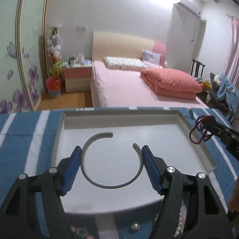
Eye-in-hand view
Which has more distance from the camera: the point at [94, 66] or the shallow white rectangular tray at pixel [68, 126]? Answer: point at [94, 66]
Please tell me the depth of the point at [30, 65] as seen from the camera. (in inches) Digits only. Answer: 40.8
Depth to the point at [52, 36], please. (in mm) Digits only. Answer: 1178
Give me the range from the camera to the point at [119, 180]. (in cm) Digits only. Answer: 17.3
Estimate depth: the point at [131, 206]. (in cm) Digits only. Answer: 13.8
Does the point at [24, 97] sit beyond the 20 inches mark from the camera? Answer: Yes.
